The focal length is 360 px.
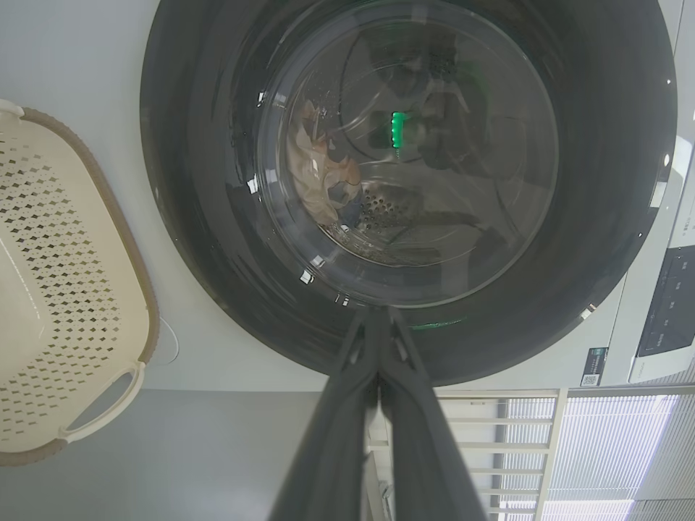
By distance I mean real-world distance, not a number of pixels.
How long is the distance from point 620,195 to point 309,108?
0.31 m

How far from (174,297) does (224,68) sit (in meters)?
0.29

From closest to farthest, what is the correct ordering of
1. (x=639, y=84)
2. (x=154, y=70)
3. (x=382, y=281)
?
1. (x=639, y=84)
2. (x=154, y=70)
3. (x=382, y=281)

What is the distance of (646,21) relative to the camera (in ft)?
0.80

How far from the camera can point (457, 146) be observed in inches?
13.85

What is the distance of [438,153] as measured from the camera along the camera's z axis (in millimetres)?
359

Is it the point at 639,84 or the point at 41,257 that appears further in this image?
the point at 41,257

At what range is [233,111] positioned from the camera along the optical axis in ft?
1.12

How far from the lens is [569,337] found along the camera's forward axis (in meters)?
0.40

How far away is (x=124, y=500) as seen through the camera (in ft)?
1.86

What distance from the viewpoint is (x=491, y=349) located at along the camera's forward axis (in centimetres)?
37.6

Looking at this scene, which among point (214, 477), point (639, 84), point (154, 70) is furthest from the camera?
point (214, 477)

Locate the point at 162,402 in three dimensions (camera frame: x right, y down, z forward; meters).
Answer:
(-0.334, 0.260, 0.665)

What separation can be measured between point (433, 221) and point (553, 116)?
150mm

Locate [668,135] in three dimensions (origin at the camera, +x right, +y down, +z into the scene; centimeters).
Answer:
(27.4, -10.9, 26.9)

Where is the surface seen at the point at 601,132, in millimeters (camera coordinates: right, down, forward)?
(221, -113, 284)

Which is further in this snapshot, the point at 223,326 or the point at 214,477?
the point at 214,477

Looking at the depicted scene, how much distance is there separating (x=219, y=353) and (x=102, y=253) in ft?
0.62

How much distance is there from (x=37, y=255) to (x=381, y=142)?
17.18 inches

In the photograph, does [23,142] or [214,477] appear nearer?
[23,142]

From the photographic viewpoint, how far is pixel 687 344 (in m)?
0.39

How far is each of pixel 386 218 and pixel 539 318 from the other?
199 millimetres

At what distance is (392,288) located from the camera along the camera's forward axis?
0.41 m
